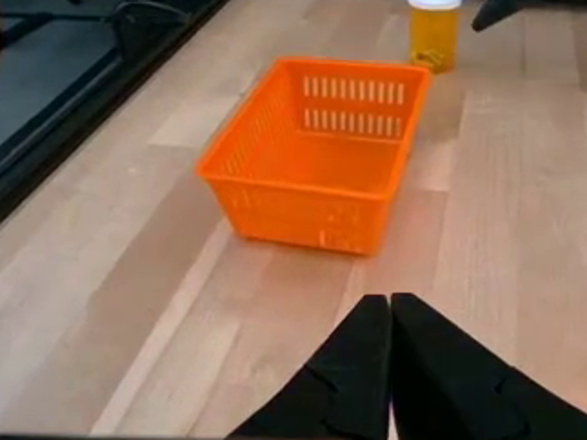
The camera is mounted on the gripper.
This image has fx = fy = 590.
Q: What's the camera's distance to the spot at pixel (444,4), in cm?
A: 49.2 centimeters
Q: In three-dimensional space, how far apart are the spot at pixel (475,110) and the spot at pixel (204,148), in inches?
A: 8.5 inches
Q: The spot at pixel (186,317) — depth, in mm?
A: 322 millimeters
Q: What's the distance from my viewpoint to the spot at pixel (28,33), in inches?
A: 111.6 inches
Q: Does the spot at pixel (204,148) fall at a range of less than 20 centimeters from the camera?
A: no
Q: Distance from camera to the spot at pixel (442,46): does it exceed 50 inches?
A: no
